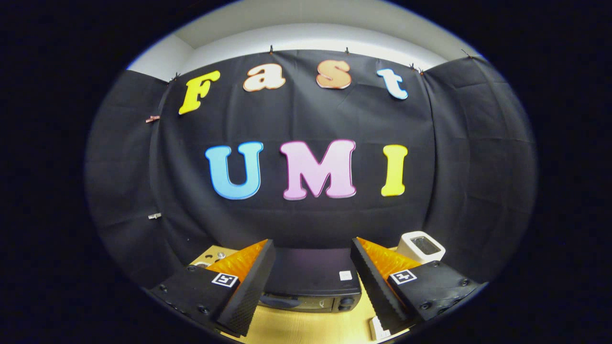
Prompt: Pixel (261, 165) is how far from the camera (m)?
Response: 0.770

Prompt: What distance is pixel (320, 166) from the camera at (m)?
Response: 0.773

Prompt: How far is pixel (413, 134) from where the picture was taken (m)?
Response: 0.780

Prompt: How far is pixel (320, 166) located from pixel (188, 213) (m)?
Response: 0.917

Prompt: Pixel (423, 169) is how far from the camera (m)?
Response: 0.806

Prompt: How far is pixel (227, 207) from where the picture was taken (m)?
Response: 0.786

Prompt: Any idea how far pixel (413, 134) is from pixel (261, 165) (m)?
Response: 0.913

